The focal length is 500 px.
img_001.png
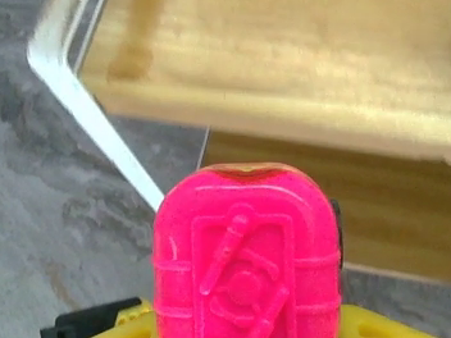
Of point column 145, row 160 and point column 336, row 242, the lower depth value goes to point column 336, row 242.
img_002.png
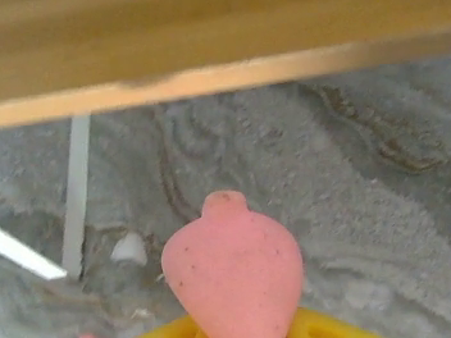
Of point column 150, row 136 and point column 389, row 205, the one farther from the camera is point column 150, row 136.
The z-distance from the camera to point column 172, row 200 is 11.8 inches.
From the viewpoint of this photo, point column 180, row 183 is 12.0 inches away.
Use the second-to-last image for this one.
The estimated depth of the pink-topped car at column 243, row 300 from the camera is 2.6 inches.
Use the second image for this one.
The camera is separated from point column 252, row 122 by 12.4 inches.
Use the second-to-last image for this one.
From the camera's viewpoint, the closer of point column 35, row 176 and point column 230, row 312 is point column 230, row 312.
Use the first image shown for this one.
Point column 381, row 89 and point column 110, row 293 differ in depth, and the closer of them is point column 381, row 89.
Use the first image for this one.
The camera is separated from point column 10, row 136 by 21.7 inches.
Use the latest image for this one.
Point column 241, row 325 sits 3.3 inches from the camera.
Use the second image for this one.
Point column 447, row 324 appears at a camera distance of 9.7 inches.
